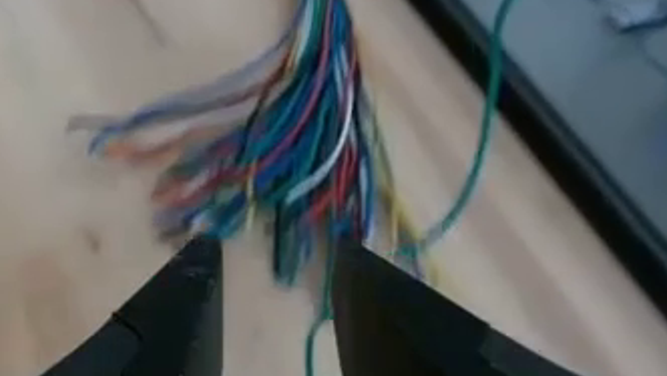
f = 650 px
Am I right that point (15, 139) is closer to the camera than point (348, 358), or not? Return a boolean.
false

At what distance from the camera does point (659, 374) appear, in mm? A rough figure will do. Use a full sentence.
From the viewpoint of this photo, point (659, 374) is 342 millimetres away.

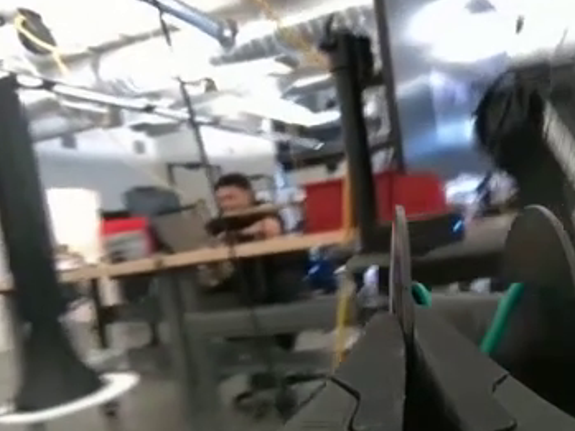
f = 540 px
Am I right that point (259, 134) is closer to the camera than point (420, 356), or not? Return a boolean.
false

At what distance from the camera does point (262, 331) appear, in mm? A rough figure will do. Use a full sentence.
From the viewpoint of this photo, point (262, 331) is 2283 millimetres away.

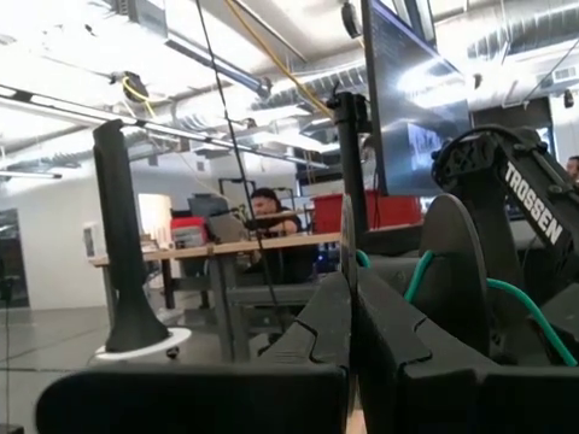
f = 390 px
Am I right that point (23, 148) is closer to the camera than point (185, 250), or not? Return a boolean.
false

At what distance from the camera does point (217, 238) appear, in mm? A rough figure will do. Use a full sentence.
From the viewpoint of this photo, point (217, 238) is 2654 millimetres away.

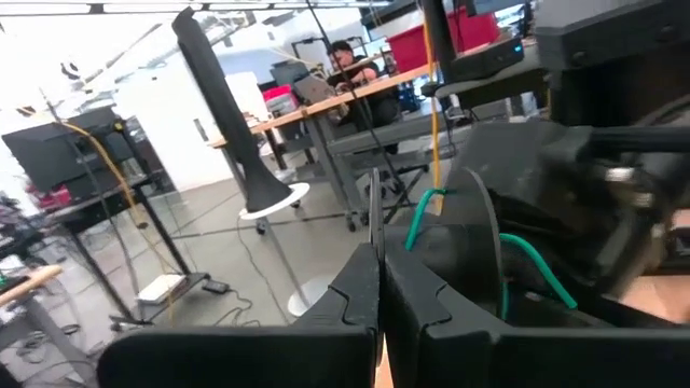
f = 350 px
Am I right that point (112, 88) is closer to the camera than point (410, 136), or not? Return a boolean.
false

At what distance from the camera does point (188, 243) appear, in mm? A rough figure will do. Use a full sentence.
From the viewpoint of this photo, point (188, 243) is 3897 millimetres away.

